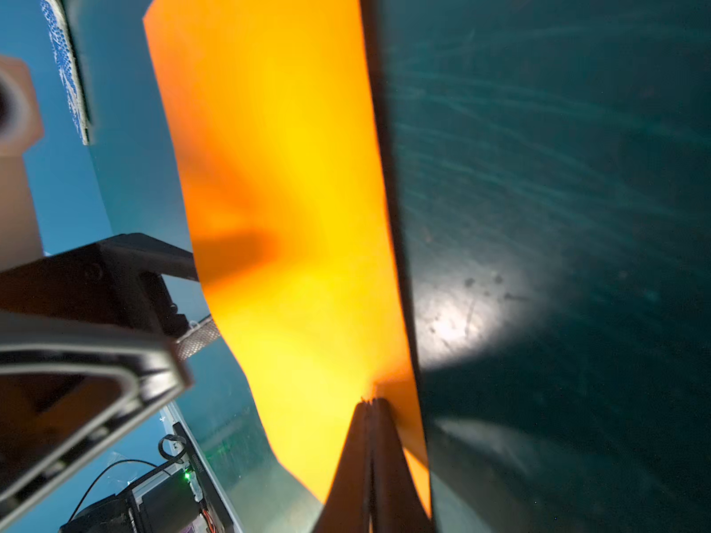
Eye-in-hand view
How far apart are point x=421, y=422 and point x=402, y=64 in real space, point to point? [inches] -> 3.3 inches
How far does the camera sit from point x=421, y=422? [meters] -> 0.085 meters
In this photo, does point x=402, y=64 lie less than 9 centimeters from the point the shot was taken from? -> Yes
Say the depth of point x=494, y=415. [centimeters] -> 6.8 centimeters
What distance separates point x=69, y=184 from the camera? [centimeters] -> 49.1 centimeters
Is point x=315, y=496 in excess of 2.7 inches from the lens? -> Yes
